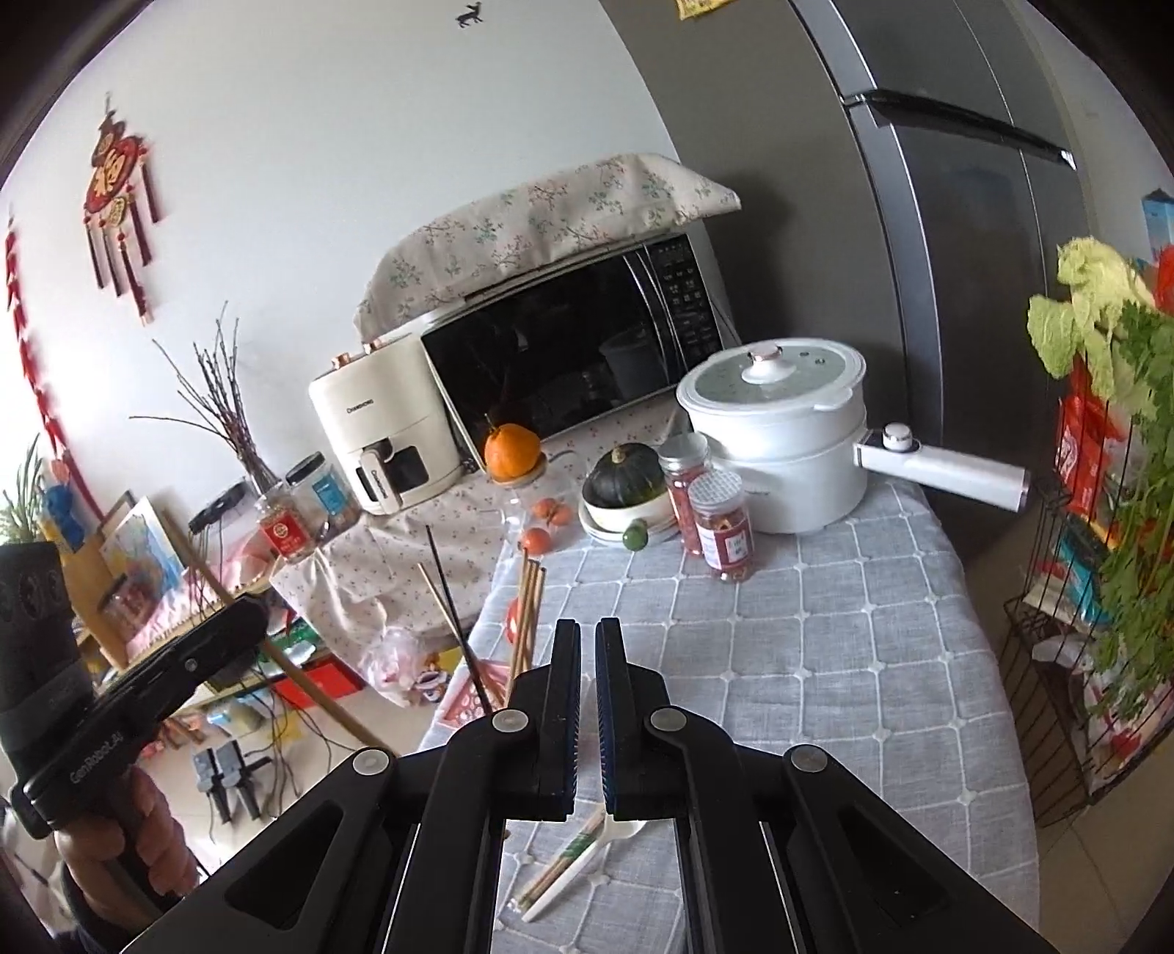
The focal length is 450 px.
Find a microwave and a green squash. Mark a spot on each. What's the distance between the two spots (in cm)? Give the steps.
Microwave: pixel (556, 349), depth ≈ 65.4 cm
Green squash: pixel (625, 478), depth ≈ 58.2 cm
Gap across the image ≈ 22.7 cm
Depth gap = 65.4 − 58.2 = 7.2 cm
Straight-line distance = √(gap across the image² + depth gap²) = √(22.7² + 7.2²) = 23.8 cm
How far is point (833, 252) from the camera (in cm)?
52.1
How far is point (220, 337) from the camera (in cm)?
73.7
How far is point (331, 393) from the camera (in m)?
0.664
